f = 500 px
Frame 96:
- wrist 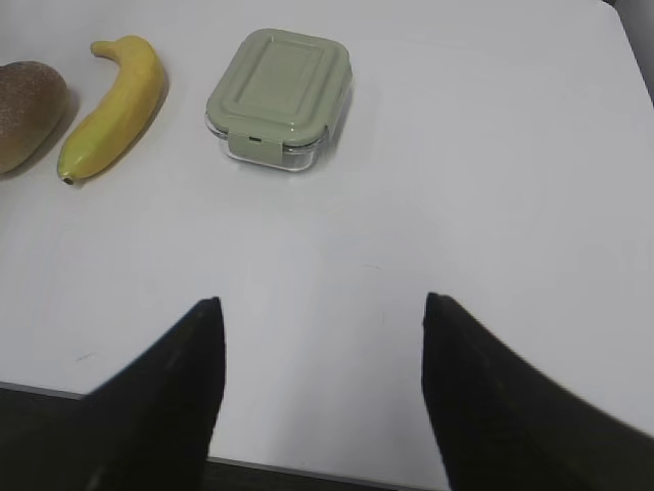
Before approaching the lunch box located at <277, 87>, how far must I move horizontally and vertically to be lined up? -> 3.4 cm to the left / 0.3 cm up
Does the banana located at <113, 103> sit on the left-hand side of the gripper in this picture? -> yep
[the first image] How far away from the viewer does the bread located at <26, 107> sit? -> 41.4 cm
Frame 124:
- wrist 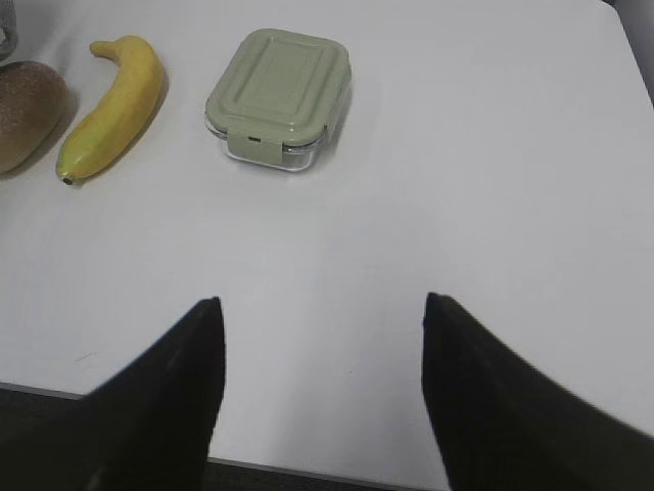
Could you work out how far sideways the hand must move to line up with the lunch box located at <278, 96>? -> 3.3 cm to the left
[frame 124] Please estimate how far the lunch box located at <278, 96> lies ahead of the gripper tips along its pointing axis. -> 33.3 cm
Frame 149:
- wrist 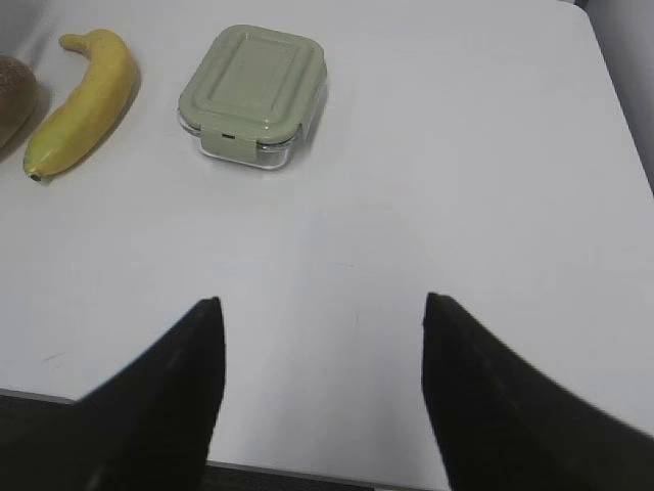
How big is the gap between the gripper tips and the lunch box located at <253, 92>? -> 33.7 cm
